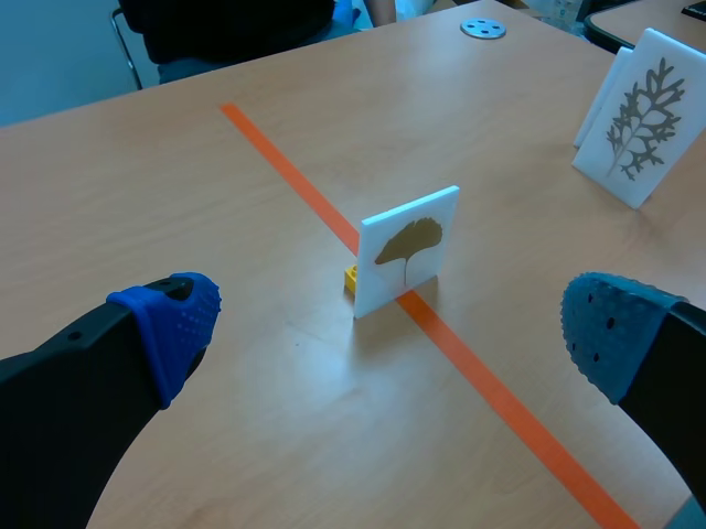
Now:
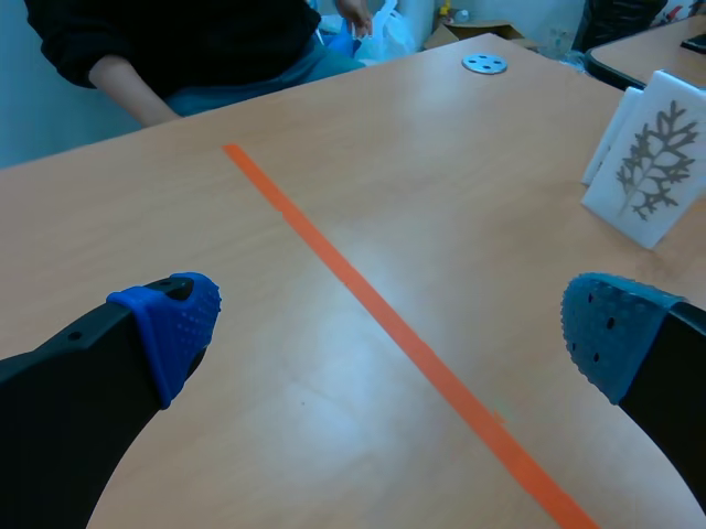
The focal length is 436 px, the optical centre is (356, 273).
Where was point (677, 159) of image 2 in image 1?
[664, 117]
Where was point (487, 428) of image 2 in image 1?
[471, 368]
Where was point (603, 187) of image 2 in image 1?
[593, 148]
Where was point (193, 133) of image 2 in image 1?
[191, 94]
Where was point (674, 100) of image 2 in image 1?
[663, 58]
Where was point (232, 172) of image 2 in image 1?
[230, 131]
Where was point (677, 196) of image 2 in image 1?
[663, 155]
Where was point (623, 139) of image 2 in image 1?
[613, 99]
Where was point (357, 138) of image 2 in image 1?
[354, 100]
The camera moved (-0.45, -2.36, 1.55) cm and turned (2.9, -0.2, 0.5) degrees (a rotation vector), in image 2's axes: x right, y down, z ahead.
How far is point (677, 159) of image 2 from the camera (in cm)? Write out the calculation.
Match in image 1: (664, 117)
Lens distortion: small
Without the rotation = (664, 117) rotated by (-2.9, 0.2, -0.5) degrees = (660, 138)
Disparity in y = 138 − 159 = -21 px
Pixels from centre = 138 − 273 = -135 px
Depth = (focal length × move down − pixels from centre × move ahead) ÷ disparity = (436 × (-2.36) − (-135) × 1.55) ÷ (-21) = (-1028.96 − (-209.25)) ÷ (-21) = -819.71 ÷ (-21) = 39.0 cm
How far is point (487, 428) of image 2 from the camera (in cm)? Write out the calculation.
Match in image 1: (471, 368)
Lens distortion: small
Without the rotation = (471, 368) rotated by (-2.9, 0.2, -0.5) degrees = (475, 390)
Disparity in y = 390 − 428 = -38 px
Pixels from centre = 390 − 273 = 117 px
Depth = (focal length × move down − pixels from centre × move ahead) ÷ disparity = (436 × (-2.36) − 117 × 1.55) ÷ (-38) = (-1028.96 − 181.35) ÷ (-38) = -1210.31 ÷ (-38) = 31.9 cm
